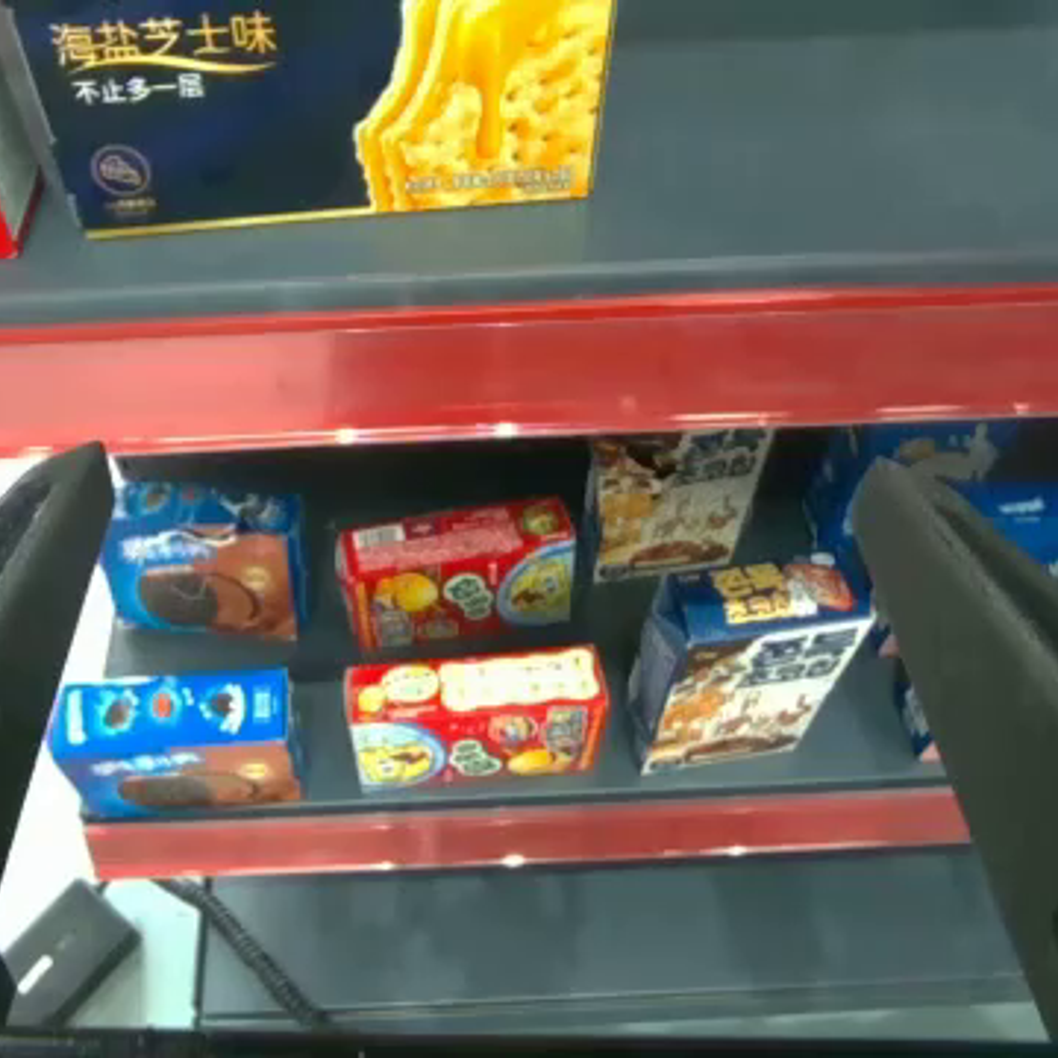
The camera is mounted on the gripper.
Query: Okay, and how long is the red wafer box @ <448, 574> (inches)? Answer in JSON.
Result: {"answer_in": 5.7}
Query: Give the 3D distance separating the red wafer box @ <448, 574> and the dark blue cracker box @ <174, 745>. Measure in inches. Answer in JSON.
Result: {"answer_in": 7.6}
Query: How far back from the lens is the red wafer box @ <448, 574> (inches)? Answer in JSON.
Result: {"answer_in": 23.5}
